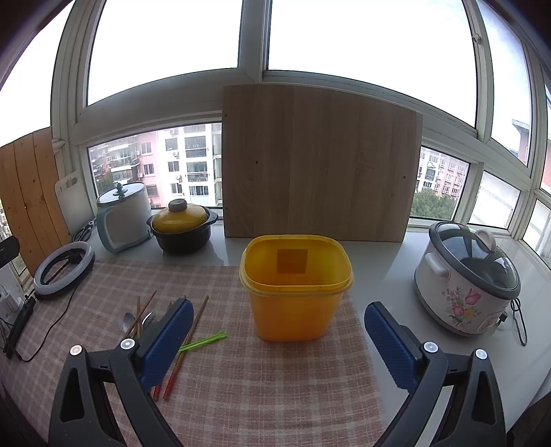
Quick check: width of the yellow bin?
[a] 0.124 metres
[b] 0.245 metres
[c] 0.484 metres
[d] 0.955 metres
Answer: a
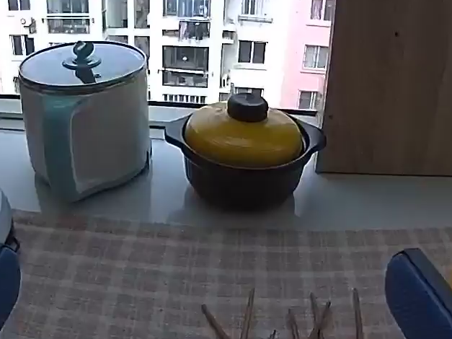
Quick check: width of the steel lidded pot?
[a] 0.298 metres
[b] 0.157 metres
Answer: b
